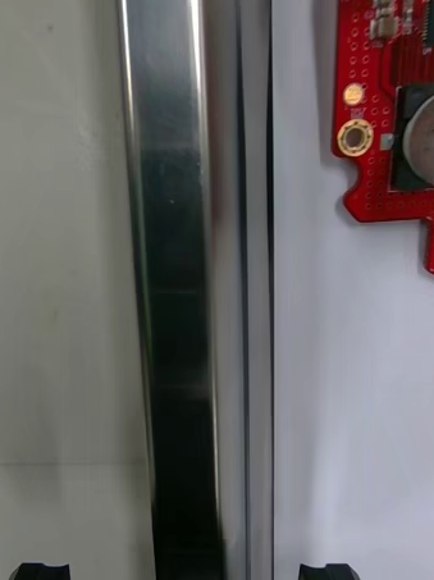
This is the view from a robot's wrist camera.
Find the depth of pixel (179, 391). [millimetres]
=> approximately 74 mm
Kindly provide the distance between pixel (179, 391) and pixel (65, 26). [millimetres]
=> approximately 68 mm
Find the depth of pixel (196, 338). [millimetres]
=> approximately 72 mm
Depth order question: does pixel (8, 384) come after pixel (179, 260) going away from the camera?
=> yes
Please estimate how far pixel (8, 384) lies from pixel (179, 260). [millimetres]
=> approximately 59 mm
